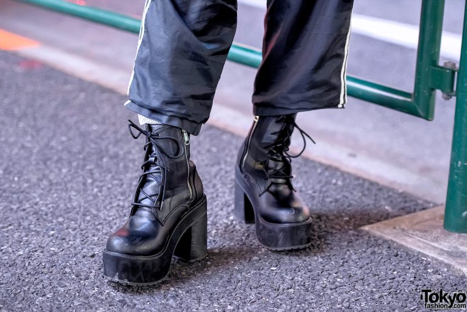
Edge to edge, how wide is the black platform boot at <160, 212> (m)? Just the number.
0.13

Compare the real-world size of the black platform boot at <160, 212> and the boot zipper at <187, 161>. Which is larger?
black platform boot

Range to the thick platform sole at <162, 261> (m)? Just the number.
1.63

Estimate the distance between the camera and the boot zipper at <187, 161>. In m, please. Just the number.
1.68

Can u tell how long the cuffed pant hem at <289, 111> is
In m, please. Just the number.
0.17

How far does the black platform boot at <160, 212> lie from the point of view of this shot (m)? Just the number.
1.65

